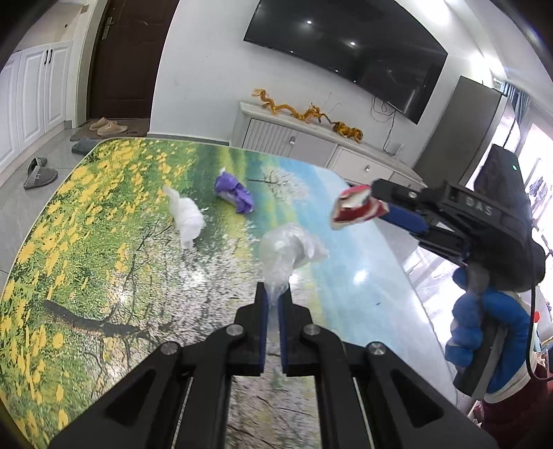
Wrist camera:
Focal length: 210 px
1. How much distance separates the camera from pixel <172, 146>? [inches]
The camera is 14.5 inches from pixel <172, 146>.
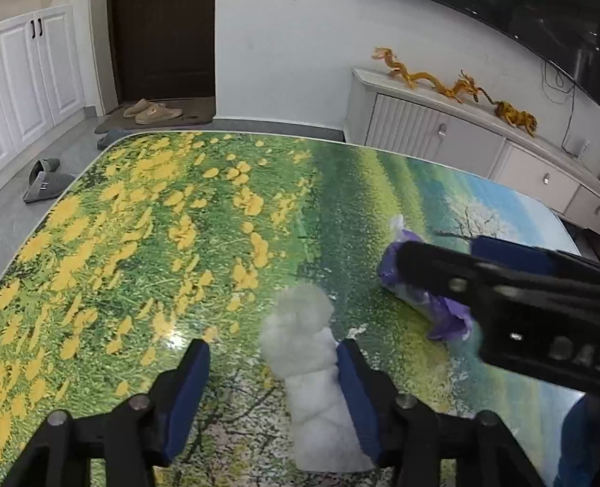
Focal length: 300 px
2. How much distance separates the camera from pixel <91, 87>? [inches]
The camera is 56.7 inches from pixel <91, 87>.
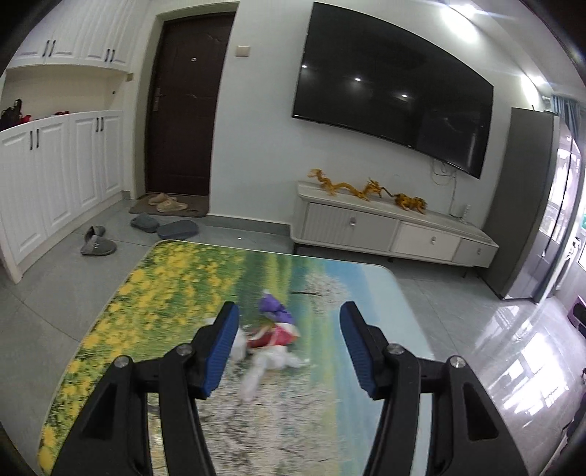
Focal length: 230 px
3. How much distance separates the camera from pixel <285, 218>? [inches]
The camera is 62.5 inches from pixel <285, 218>.
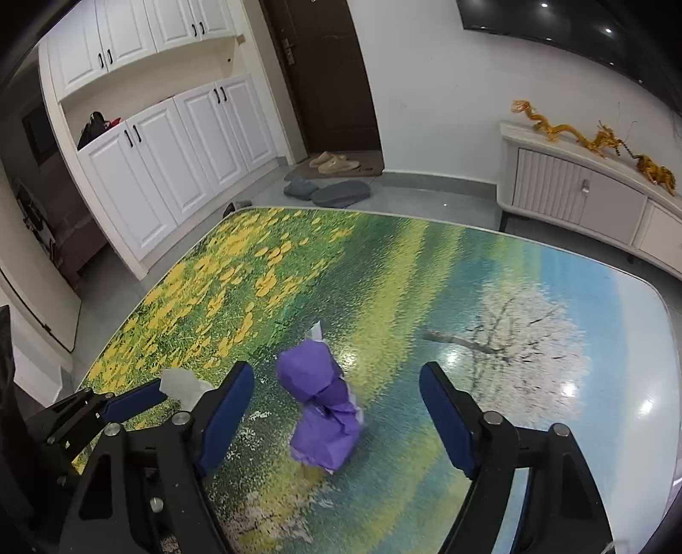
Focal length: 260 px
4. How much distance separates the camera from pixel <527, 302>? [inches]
The camera is 6.1 inches from pixel <527, 302>.
